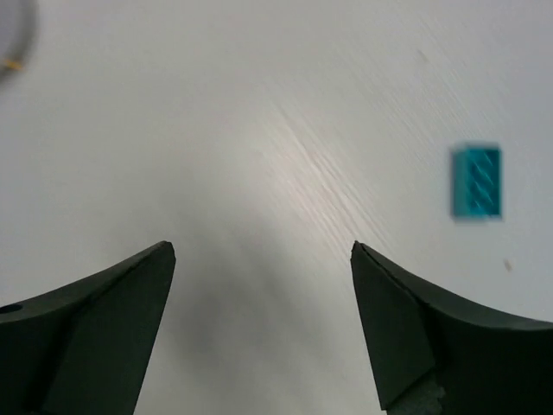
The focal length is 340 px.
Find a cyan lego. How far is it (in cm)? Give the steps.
Location: (476, 180)
Opposite edges: (476, 145), (476, 218)
Span in pixels = 218 - 145 = 73 px
True span ≈ 6.3 cm
Distance = focal length · true span / span in pixels = 340 · 6.3 / 73 = 29.3 cm
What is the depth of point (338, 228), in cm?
30.8
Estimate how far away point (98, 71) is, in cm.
30.8
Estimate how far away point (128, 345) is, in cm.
10.6
